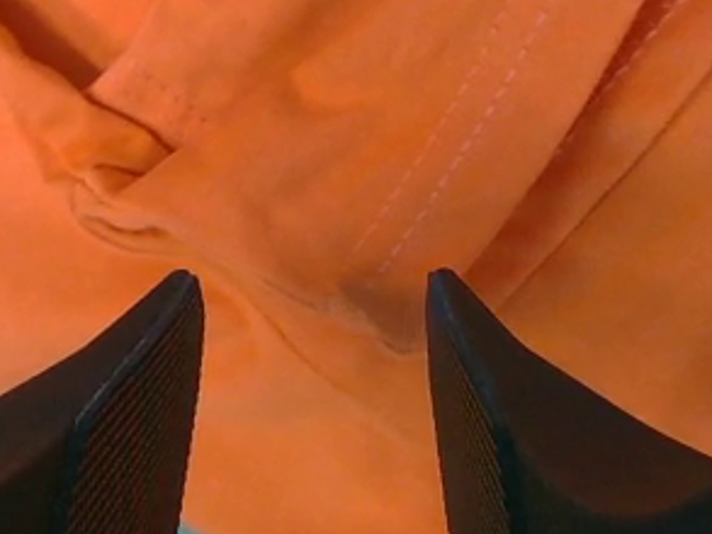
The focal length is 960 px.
[request] Measured from the camera, is the surface at (492,8) farther than the surface at (557,435)?
[reply] Yes
[request] What is the depth value of the surface at (392,13)? (Unit: mm)
[reply] 171 mm
[request] closest to cam between the surface at (326,489) and the surface at (667,158)?
[reply] The surface at (667,158)
[request] Distance between the surface at (492,8) and the surface at (326,489) please
(Unit: mm)
[reply] 112 mm
[request] Tell me the distance from the viewpoint to the surface at (154,117). (Unit: mm)
[reply] 194 mm
